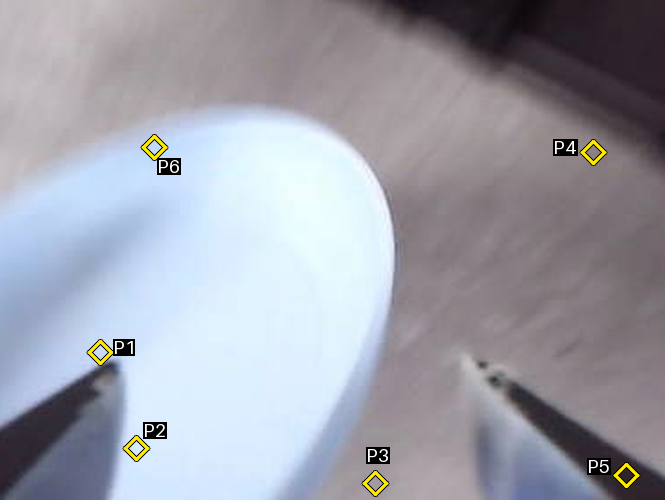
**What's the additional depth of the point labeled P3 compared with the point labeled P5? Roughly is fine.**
I'd say 310 mm.

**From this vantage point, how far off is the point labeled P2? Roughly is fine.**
It's 254 mm away.

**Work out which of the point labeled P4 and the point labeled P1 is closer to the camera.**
The point labeled P1 is the nearer one.

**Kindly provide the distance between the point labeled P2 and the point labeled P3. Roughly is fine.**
Looks like 182 mm.

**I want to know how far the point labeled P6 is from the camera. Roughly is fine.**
Its depth is about 309 mm.

